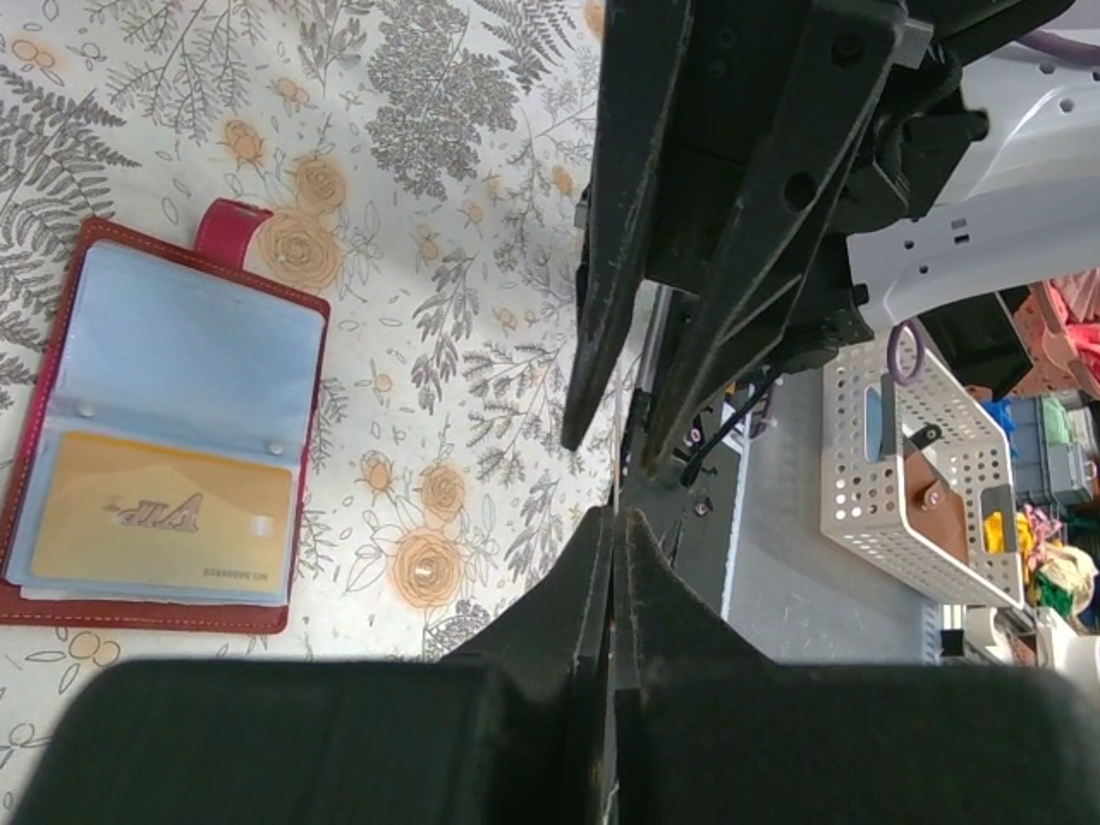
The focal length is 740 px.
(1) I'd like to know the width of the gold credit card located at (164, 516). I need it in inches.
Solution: Looks like 2.1 in.
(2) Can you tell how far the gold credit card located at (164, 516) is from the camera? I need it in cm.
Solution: About 28.7 cm from the camera.
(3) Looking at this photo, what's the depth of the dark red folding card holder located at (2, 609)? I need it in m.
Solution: I'd say 0.251 m.
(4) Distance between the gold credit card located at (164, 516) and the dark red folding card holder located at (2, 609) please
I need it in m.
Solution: They're about 0.056 m apart.
